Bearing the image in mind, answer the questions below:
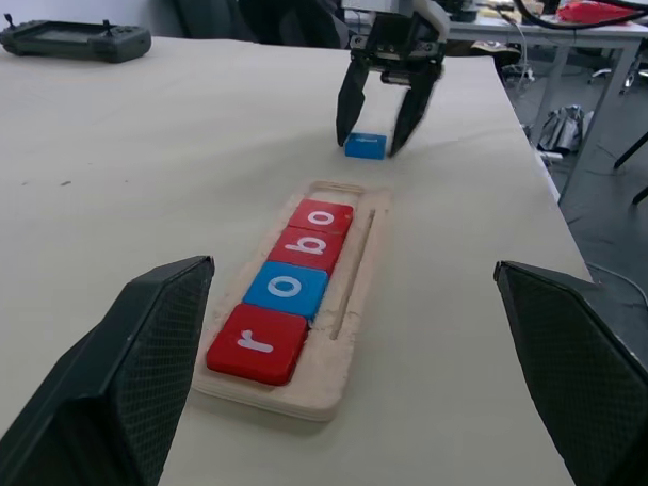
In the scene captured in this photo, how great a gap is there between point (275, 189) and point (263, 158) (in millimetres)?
57

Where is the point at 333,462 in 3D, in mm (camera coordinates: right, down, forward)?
(3, 76, 143)

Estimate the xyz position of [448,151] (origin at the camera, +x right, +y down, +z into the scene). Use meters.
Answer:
(0.109, -0.080, 0.368)

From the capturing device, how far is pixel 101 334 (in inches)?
2.52

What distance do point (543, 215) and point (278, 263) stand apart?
0.620 feet

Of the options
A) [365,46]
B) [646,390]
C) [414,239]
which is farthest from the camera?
[365,46]

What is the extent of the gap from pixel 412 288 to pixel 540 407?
0.13 meters

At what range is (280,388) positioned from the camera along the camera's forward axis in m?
0.16

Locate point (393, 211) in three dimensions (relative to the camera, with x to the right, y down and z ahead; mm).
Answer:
(46, -21, 280)

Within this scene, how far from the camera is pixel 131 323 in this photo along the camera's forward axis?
6.5cm

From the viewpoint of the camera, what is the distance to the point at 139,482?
0.07 metres

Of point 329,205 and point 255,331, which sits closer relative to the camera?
point 255,331

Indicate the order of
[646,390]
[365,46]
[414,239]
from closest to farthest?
[646,390] < [414,239] < [365,46]

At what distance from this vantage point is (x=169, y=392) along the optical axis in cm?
7.4

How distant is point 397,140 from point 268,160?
0.11 metres

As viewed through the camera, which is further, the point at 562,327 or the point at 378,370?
the point at 378,370

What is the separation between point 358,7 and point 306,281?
205 millimetres

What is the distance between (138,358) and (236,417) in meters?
0.10

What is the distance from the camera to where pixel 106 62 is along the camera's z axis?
61.3cm

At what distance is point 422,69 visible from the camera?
1.092 ft

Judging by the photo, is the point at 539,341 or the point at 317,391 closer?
the point at 539,341

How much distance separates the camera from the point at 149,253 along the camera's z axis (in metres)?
0.24

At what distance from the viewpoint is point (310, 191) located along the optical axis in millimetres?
300
